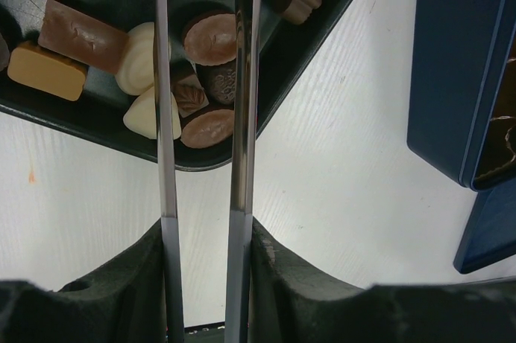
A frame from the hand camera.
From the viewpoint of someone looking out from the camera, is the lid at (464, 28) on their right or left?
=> Right.
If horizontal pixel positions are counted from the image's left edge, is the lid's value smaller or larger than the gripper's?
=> Larger.
